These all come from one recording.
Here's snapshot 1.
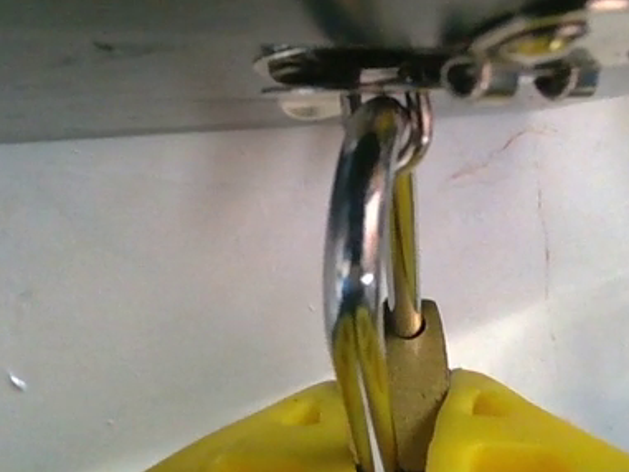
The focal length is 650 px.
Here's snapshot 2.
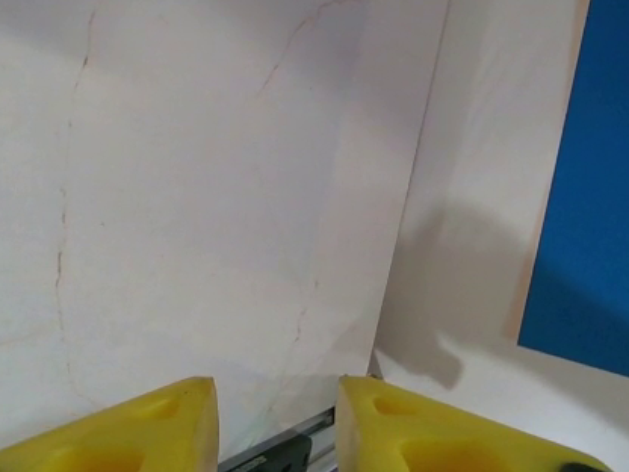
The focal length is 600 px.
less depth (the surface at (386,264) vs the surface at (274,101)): the surface at (274,101)
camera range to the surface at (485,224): 66 centimeters
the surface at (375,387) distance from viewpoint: 9 centimeters
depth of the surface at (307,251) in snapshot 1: 13 centimeters
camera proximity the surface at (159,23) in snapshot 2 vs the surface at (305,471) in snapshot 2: the surface at (159,23) in snapshot 2
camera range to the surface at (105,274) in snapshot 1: 10 centimeters
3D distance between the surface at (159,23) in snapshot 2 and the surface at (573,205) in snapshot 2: 52 centimeters
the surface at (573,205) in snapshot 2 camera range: 63 centimeters
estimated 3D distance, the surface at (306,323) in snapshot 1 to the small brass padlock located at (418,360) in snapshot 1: 4 centimeters
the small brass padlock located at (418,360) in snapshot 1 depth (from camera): 9 centimeters
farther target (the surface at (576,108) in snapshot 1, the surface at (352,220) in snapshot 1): the surface at (576,108) in snapshot 1
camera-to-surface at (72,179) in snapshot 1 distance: 10 centimeters
